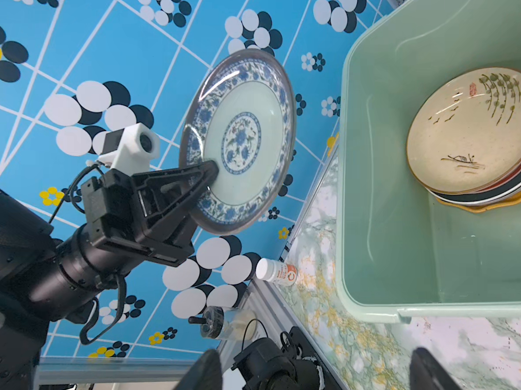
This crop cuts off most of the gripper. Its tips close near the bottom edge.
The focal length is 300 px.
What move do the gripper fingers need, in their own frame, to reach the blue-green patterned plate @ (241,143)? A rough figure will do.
6 cm left, 1 cm up and 20 cm forward
